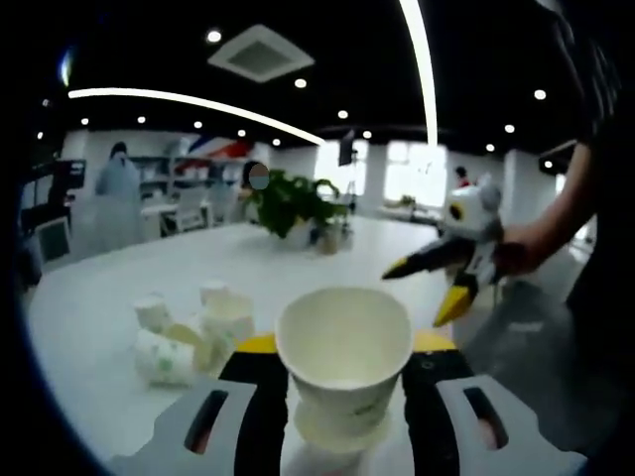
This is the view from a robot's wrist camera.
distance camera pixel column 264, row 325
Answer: 1.1 feet
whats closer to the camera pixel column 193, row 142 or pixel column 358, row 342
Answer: Pixel column 358, row 342
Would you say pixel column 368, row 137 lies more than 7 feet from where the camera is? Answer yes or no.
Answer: Yes
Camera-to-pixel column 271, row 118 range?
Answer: 12.9 feet
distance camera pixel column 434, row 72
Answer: 7.0 feet
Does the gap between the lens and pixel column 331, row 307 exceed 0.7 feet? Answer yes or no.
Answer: No
